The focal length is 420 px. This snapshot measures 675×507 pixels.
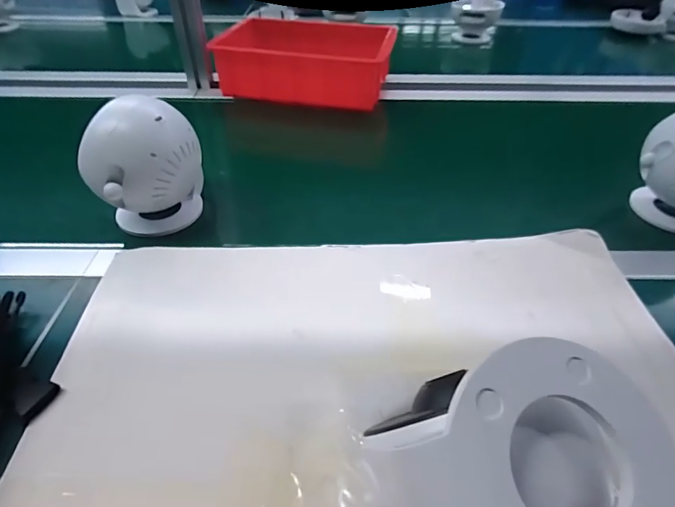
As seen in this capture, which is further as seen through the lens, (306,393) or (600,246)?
(600,246)

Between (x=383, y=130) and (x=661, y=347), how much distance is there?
608mm

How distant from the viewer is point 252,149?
0.880 metres

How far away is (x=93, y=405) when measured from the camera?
31.0 cm

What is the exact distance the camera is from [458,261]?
0.414m

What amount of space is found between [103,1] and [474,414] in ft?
5.125

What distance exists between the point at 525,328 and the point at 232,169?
70.1 centimetres

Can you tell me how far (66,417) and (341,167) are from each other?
0.706 metres

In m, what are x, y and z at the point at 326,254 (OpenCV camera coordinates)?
(-0.012, 0.001, 0.429)

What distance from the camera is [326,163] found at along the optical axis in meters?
0.906

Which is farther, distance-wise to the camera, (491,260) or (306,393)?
(491,260)

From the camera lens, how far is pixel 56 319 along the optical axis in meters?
0.364

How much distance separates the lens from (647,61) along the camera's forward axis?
3.540 feet

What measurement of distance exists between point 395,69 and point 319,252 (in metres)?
0.770

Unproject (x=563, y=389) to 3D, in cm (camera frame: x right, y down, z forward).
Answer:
(8.9, 5.3, 16.6)

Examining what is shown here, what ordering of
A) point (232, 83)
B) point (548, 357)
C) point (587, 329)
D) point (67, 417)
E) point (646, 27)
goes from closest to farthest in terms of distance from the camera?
1. point (548, 357)
2. point (67, 417)
3. point (587, 329)
4. point (232, 83)
5. point (646, 27)

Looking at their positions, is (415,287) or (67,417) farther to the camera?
(415,287)

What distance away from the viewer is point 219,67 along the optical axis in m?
0.692

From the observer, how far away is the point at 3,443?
0.282 m

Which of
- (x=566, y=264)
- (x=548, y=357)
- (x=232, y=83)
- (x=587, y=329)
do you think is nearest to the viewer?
(x=548, y=357)

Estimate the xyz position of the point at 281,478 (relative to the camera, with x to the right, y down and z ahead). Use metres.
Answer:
(-0.036, 0.145, 0.272)

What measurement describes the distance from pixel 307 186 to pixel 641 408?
0.822m

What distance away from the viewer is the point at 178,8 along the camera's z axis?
0.666 metres
